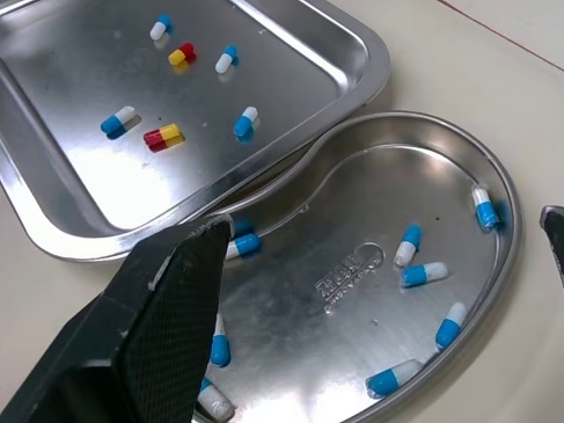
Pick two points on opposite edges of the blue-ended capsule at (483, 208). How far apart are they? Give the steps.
True size ~ 2.2 cm
Edge pixels: (474, 187), (492, 229)
Size in the image = sqrt((492 - 474)**2 + (229 - 187)**2) = 46 px
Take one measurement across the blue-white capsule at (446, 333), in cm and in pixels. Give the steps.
True size ~ 2.1 cm
Edge pixels: (438, 349), (463, 305)
Size in the image = sqrt((463 - 438)**2 + (349 - 305)**2) = 51 px
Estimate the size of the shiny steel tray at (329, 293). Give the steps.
True size ~ 15.5 cm
Edge pixels: (213, 379), (502, 168)
Size in the image = sqrt((502 - 213)**2 + (379 - 168)**2) = 358 px
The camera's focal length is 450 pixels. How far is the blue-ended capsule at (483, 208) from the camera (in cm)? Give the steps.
Distance from the camera = focal length * true size / size in the image = 450 * 2.2 / 46 = 21.5 cm
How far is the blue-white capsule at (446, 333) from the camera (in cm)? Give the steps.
Distance from the camera = focal length * true size / size in the image = 450 * 2.1 / 51 = 18.5 cm
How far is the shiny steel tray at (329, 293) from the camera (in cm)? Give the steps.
Distance from the camera = focal length * true size / size in the image = 450 * 15.5 / 358 = 19.5 cm
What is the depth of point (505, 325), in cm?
18.2
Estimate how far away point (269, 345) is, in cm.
18.6
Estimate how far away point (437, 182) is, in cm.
22.4
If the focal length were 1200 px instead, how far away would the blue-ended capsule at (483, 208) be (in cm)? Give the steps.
Distance from the camera = focal length * true size / size in the image = 1200 * 2.2 / 46 = 57.4 cm
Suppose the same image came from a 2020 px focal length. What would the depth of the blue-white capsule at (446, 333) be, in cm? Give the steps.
Distance from the camera = focal length * true size / size in the image = 2020 * 2.1 / 51 = 83.2 cm
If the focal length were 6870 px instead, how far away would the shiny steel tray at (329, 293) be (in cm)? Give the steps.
Distance from the camera = focal length * true size / size in the image = 6870 * 15.5 / 358 = 297.4 cm
